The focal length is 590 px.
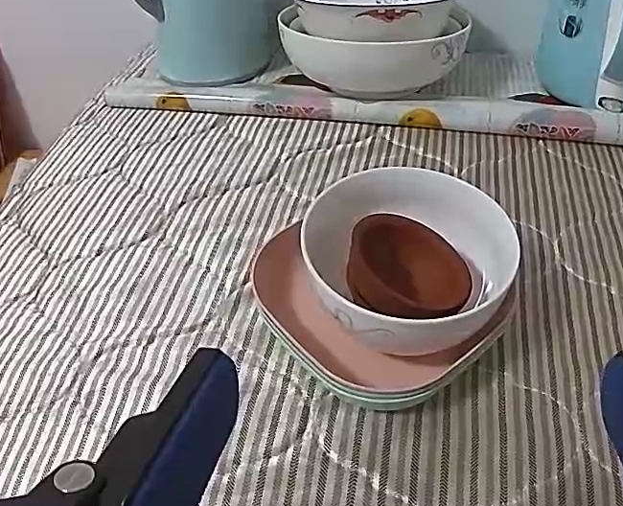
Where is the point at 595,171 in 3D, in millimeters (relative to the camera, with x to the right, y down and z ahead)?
(249, -71, 473)

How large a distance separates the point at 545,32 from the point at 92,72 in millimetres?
608

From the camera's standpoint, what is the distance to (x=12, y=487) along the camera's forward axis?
29.8 cm

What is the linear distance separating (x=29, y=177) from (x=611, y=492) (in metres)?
0.533

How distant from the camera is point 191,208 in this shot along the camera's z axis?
18.54 inches

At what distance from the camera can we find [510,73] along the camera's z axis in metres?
0.611

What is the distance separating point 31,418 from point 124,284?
122 millimetres

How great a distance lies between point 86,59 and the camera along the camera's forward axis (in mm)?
768

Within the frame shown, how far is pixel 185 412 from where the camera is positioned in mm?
102

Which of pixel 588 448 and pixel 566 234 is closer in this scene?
pixel 588 448

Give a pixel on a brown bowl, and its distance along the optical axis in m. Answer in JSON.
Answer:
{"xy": [411, 266], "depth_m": 0.328}

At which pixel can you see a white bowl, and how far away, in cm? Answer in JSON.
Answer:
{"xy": [488, 252], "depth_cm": 33.3}

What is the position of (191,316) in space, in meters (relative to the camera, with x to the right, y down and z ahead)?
(-0.081, 0.043, 0.391)

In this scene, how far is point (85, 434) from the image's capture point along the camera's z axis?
1.068ft

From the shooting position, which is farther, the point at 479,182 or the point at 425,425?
the point at 479,182

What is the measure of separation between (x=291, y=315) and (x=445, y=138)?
0.254m

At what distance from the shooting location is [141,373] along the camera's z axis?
357 millimetres

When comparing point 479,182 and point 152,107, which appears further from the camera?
point 152,107

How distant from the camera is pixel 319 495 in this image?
0.959 ft
